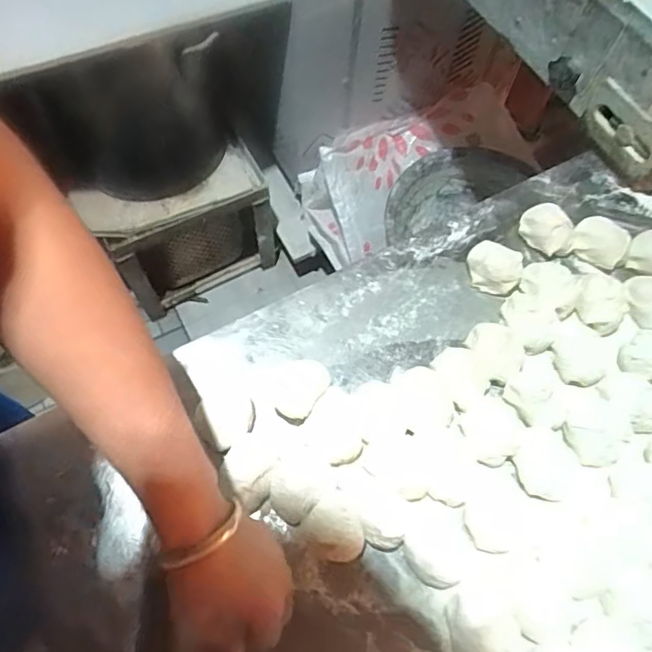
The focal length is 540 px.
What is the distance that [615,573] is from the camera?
1.381 feet

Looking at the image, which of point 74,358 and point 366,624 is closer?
point 74,358

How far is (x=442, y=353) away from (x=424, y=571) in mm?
183

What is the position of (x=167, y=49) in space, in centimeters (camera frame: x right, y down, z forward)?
(-25.1, -43.7, 85.8)

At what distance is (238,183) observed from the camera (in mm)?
1128

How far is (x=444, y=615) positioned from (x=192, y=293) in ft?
3.47

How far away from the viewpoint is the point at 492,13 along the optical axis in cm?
65.7

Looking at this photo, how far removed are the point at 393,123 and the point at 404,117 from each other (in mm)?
28

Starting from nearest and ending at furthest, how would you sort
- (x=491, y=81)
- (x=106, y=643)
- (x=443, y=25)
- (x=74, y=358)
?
1. (x=74, y=358)
2. (x=106, y=643)
3. (x=443, y=25)
4. (x=491, y=81)

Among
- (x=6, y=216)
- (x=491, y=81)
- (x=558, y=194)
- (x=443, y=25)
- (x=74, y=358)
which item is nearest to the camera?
(x=6, y=216)

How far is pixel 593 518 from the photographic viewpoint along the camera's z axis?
43.7 centimetres

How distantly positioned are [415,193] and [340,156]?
0.587 ft

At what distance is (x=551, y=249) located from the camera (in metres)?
0.54

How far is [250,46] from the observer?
1004 millimetres

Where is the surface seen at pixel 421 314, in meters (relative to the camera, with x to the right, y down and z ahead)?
(0.093, -0.011, 0.526)

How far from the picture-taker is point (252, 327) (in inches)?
20.16

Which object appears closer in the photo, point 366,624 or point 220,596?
point 220,596

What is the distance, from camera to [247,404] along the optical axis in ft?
1.53

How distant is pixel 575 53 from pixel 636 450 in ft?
1.35

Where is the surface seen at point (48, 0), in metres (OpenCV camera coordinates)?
(-0.553, -0.649, 1.081)

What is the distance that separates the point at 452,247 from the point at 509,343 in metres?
0.12

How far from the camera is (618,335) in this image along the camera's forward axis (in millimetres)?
521
